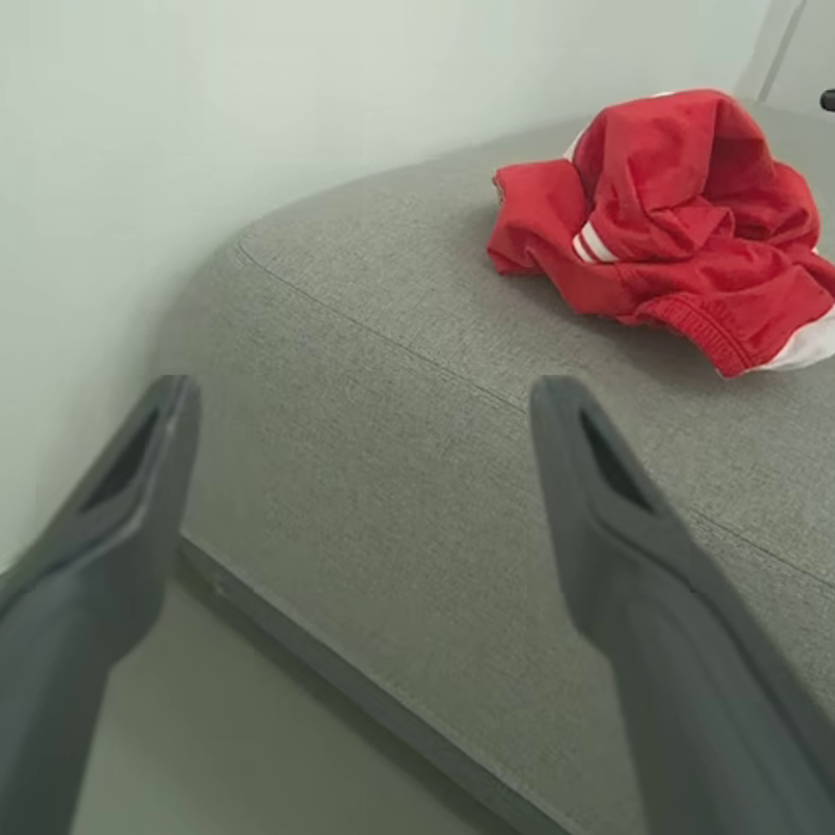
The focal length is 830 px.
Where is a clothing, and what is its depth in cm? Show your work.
Location: (662, 220)
Opposite edges: (645, 323), (740, 106)
Span in pixels = sqrt((740 - 645)^2 + (323 - 106)^2) = 237 px
True span: about 13.1 cm
Distance = focal length * true span / span in pixels = 830 * 13.1 / 237 = 45.9 cm
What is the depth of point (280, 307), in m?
0.511
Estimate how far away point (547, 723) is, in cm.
46.4
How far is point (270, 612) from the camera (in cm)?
58.1
